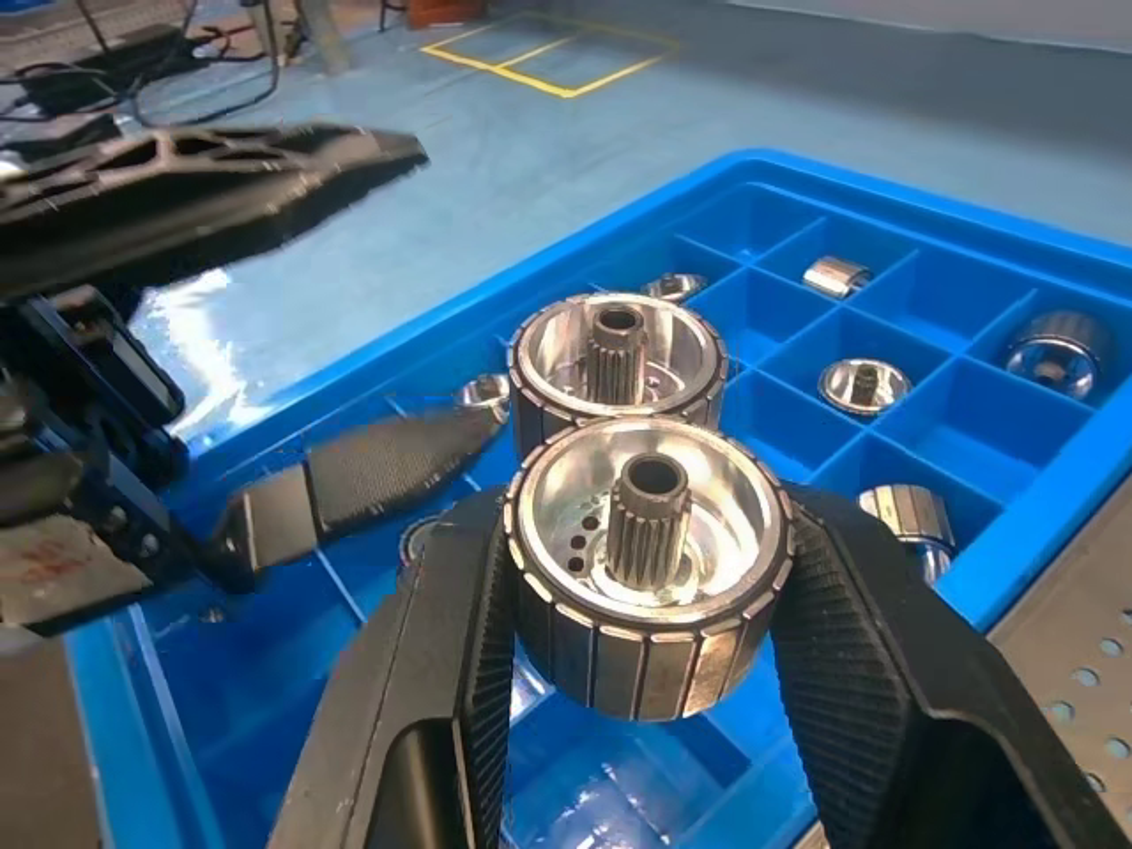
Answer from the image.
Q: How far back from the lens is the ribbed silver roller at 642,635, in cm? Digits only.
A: 7.4
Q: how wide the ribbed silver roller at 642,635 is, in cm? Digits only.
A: 3.1
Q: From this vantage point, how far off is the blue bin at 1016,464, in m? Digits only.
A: 0.251
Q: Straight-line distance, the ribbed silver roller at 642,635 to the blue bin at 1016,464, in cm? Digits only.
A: 23.7
